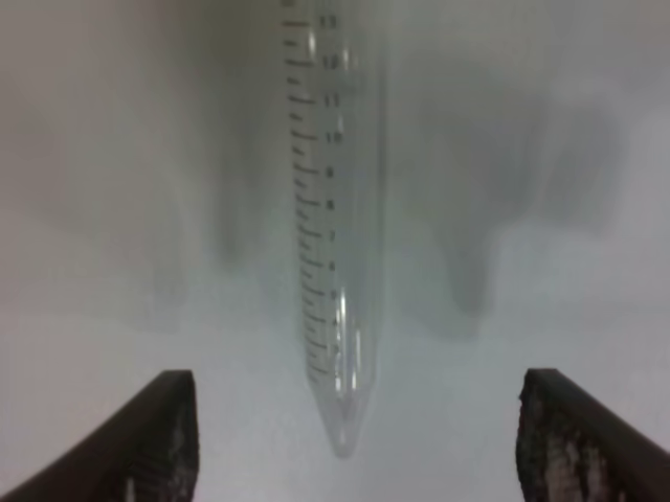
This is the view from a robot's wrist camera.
Question: Judging from the image, how far is point (392, 339) from the test tube seen at (337, 241)? In centimetres, please.
Answer: 2.9

Question: Distance from camera to point (165, 417): does it exceed 4.8 cm? Yes or no?
Answer: Yes

Question: Can you estimate how far point (311, 297) is from point (370, 400)? In centimetres, please.
Answer: 3.3

